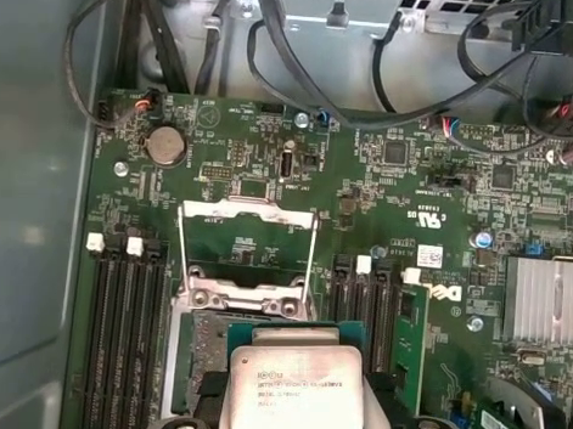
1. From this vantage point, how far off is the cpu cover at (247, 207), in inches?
10.0
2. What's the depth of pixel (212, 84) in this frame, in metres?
0.277
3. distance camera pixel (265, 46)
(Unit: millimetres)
278
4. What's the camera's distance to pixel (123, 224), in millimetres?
256
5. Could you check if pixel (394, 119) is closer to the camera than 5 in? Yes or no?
no
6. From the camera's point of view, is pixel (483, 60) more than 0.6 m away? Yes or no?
no
